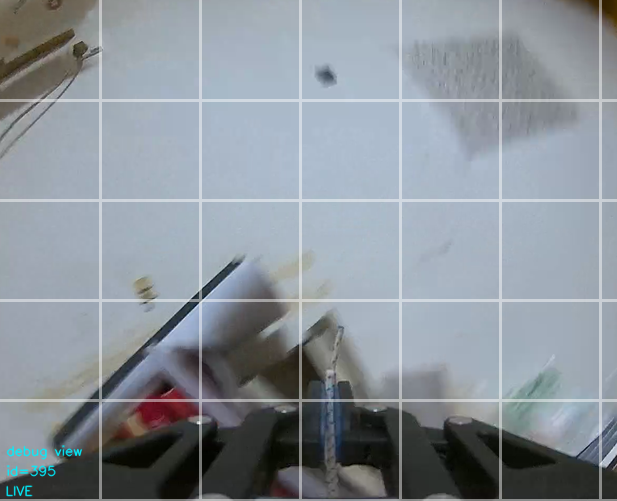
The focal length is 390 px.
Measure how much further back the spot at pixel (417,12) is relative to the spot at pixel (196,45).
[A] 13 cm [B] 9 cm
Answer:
[A]
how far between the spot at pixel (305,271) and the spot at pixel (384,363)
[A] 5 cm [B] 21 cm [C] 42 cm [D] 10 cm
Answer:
[B]
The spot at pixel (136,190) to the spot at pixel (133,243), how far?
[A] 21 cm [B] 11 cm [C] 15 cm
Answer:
[B]
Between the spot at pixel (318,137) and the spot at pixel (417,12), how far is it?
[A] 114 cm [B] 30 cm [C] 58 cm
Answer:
[C]
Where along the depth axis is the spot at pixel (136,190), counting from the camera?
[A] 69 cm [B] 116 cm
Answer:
[A]
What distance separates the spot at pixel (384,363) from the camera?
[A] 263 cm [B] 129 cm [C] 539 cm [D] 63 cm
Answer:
[D]
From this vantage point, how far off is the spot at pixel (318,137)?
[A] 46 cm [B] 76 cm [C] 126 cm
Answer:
[B]
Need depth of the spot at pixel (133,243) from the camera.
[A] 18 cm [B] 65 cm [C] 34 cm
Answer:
[B]
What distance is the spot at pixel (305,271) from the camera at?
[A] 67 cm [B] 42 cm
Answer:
[A]
